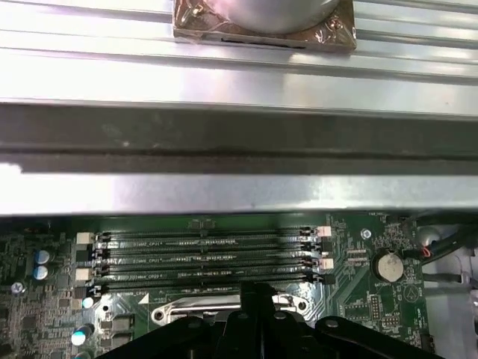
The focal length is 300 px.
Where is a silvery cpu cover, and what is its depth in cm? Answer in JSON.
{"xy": [304, 24], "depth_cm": 24.4}
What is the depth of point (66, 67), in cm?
22.5
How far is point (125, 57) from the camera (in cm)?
23.4
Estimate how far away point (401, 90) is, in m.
0.27
